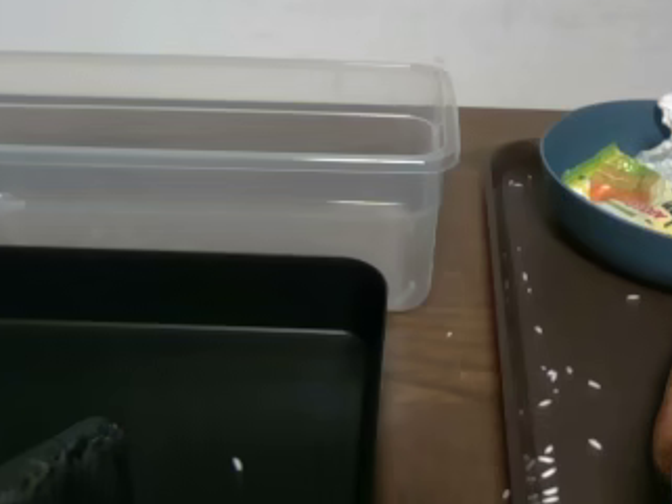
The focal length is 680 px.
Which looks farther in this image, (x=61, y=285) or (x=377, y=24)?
(x=377, y=24)

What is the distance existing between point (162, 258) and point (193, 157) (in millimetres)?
60

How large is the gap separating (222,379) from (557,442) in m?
0.157

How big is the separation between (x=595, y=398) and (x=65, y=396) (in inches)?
9.60

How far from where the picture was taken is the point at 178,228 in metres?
0.348

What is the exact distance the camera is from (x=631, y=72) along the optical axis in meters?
0.568

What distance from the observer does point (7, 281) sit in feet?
1.202

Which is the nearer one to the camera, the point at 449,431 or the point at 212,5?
the point at 449,431

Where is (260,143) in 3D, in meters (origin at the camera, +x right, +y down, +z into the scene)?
(-0.048, -0.071, 0.452)

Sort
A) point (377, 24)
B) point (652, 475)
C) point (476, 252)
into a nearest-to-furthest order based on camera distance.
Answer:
1. point (652, 475)
2. point (476, 252)
3. point (377, 24)

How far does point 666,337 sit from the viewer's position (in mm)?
340

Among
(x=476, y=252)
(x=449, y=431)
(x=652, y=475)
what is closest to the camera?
(x=652, y=475)

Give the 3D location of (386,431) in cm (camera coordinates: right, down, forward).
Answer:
(2.3, 8.0, 30.8)

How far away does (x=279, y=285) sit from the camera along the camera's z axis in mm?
352

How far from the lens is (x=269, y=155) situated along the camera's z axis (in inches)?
12.40

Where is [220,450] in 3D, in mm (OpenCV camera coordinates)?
(-47, 84, 302)

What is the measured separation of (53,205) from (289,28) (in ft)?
1.008

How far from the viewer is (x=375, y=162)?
1.018ft

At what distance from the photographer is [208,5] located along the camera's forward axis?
1.906 feet

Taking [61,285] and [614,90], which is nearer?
[61,285]

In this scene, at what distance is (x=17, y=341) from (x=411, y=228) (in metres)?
0.203

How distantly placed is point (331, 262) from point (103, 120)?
8.26 inches

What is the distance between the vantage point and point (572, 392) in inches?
12.37
